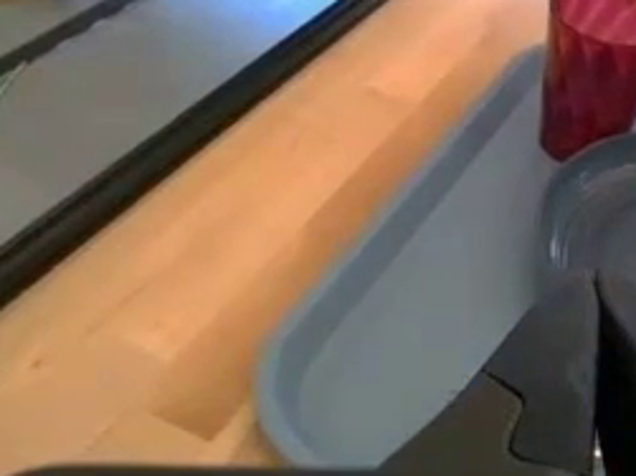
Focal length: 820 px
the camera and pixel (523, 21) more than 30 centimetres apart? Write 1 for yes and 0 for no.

1

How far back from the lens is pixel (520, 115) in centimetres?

61.6

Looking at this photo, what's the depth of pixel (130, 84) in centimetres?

209.0

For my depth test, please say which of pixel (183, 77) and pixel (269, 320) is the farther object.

pixel (183, 77)

